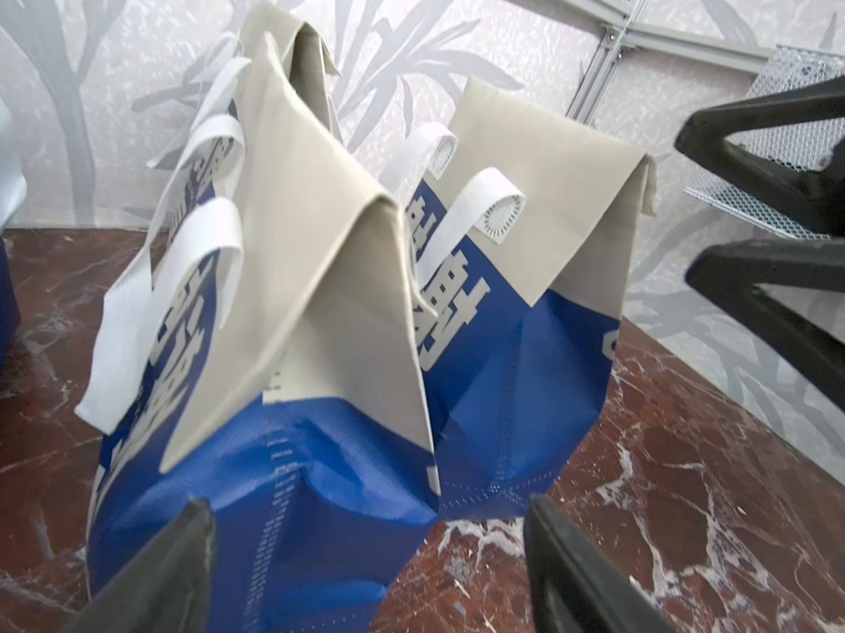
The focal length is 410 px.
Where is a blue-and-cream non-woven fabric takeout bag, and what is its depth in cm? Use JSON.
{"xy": [523, 214], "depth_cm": 21.5}
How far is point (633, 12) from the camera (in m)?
0.696
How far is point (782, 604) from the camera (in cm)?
33.2
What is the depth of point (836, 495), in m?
0.461
